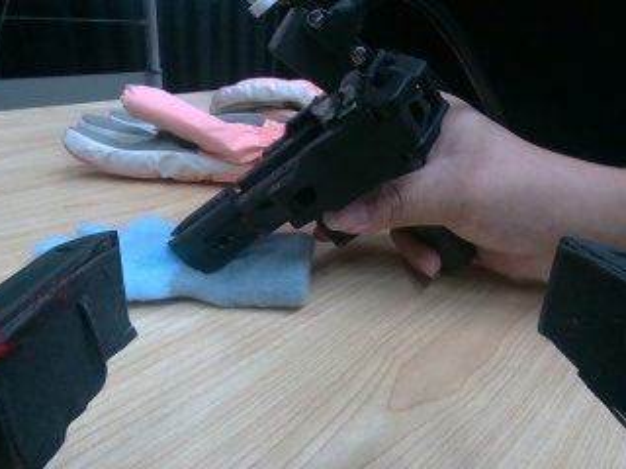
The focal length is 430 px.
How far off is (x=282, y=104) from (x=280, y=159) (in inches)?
8.83

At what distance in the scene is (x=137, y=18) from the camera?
154.1 cm

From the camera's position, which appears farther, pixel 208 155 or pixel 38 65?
pixel 38 65

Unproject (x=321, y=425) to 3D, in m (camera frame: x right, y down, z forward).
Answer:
(0.003, 0.067, 0.150)

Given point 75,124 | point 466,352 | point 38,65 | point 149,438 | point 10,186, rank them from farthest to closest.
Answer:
point 38,65, point 75,124, point 10,186, point 466,352, point 149,438

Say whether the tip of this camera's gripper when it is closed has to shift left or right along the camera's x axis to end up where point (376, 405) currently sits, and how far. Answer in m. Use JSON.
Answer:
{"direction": "right", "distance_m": 0.019}

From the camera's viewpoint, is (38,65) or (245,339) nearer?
(245,339)

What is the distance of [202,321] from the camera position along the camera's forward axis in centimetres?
18.8

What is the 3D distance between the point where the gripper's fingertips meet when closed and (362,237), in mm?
159

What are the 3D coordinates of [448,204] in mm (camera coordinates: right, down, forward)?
(61, -14, 196)

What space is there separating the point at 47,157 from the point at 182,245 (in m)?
0.21

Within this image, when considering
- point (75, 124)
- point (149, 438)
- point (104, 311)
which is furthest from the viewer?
point (75, 124)

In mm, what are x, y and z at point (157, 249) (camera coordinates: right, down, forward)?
(-82, 8, 219)

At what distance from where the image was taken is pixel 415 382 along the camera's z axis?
0.565 ft

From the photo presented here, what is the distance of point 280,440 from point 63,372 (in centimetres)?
9.4

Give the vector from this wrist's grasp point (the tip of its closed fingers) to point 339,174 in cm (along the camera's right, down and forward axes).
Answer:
(0.6, -3.2, 6.1)

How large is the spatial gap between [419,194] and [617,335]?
0.12 meters

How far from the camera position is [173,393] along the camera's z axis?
0.15 meters

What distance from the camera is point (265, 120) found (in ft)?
1.10

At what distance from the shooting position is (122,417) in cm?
14.2

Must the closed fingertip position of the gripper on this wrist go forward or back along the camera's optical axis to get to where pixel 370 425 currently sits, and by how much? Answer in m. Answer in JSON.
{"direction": "forward", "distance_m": 0.038}

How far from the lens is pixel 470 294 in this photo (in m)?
0.23

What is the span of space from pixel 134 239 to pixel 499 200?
186mm

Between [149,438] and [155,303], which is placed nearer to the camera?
[149,438]

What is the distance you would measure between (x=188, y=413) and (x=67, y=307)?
9.4 cm

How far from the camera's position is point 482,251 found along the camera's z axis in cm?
22.5

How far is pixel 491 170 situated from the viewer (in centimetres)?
19.7
